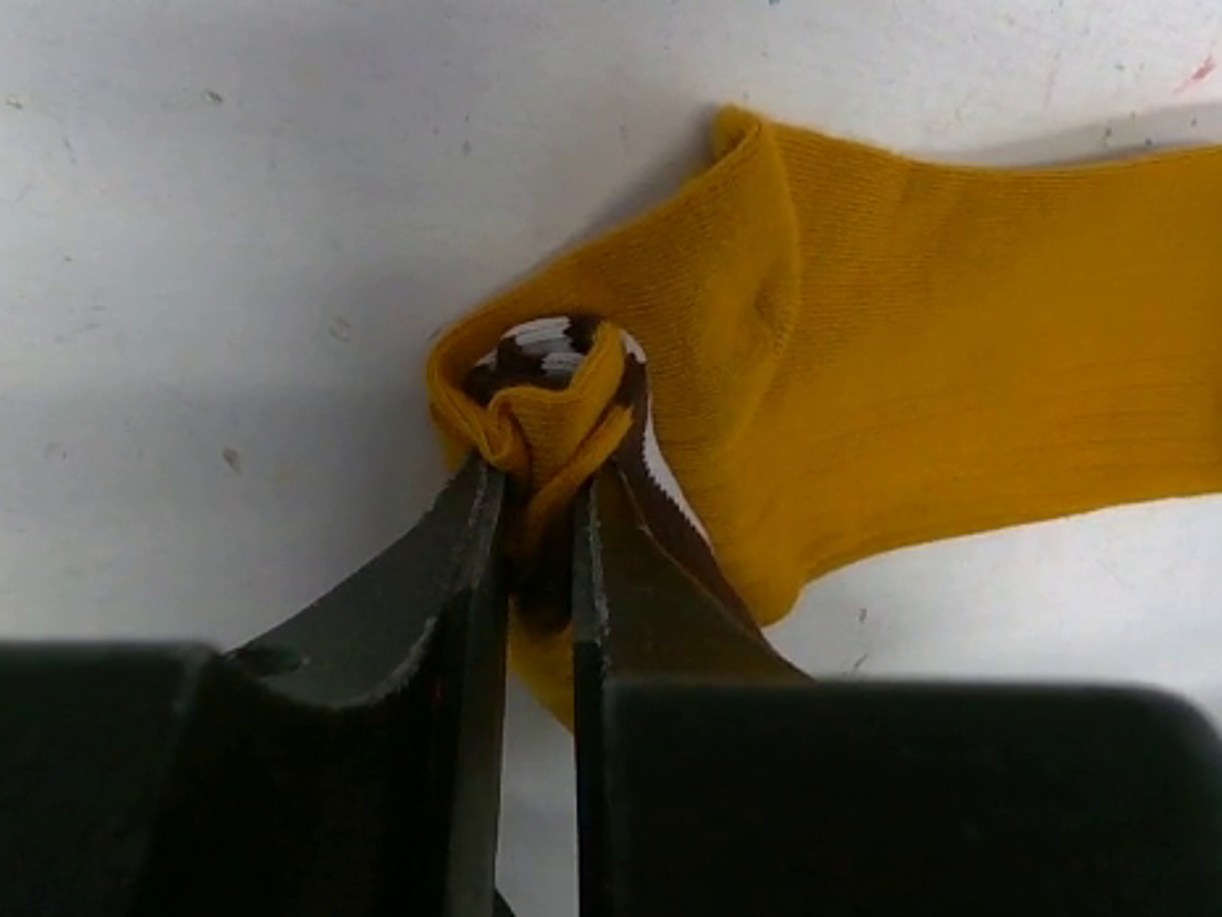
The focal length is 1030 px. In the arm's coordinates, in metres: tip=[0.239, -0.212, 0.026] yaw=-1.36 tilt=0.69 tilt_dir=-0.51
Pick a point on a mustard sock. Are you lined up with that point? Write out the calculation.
Mustard sock: pixel (907, 351)
Going straight down, the gripper lands at: (550, 474)
Gap right in the picture ≈ 0.095 m
Gap up in the picture ≈ -0.008 m, ignoring height (the point only appears above the landing spot because of the viewpoint)
Picture right, in the arm's axes = (cos(yaw), sin(yaw)) = (cos(-1.36), sin(-1.36)) = (0.209, -0.978)
Picture up, in the arm's axes = (-sin(yaw), cos(yaw)) = (0.978, 0.209)
Move = gap right · picture right + gap up · picture up = 0.095 · (0.209, -0.978) + (-0.008) · (0.978, 0.209) = (0.012, -0.095) m
Goal = tip + move = (0.239, -0.212) + (0.012, -0.095) = (0.251, -0.307) m
Distance to move = √(0.012² + (-0.095)²) = 0.096 m
Lined up (within 0.02 m)? 0.096 ≥ 0.02, so no
